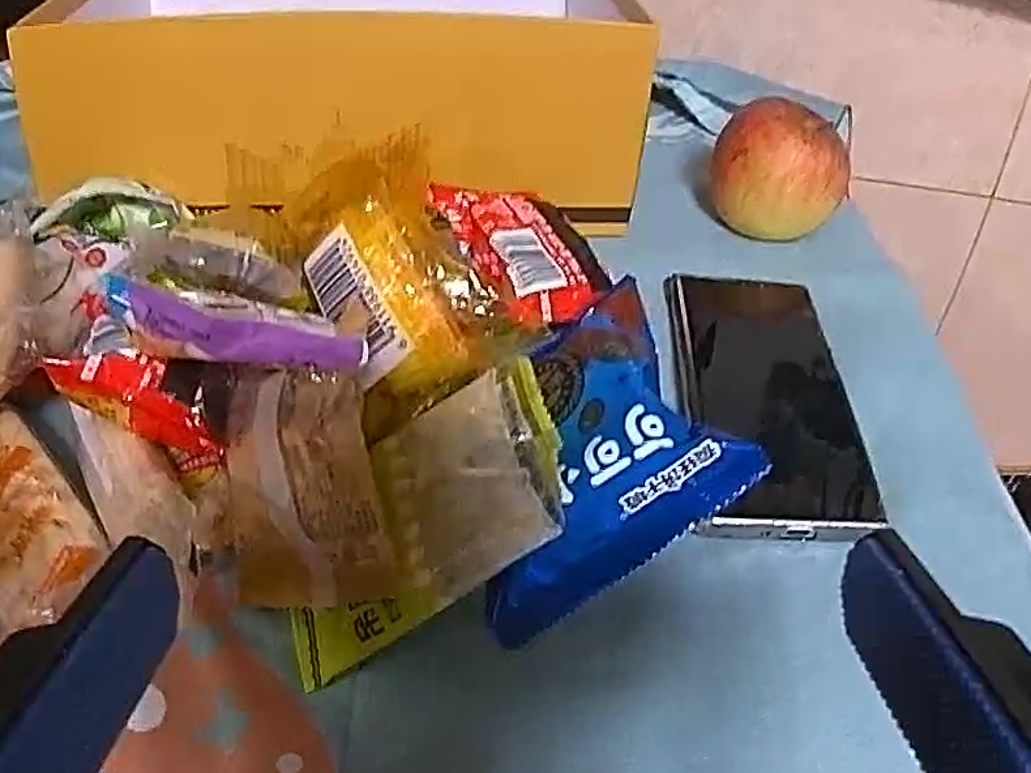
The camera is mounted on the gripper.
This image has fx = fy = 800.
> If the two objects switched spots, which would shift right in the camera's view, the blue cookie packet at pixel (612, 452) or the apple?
the blue cookie packet
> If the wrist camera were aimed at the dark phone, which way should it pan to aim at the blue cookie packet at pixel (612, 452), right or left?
left
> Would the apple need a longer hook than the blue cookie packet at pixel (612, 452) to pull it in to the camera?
yes
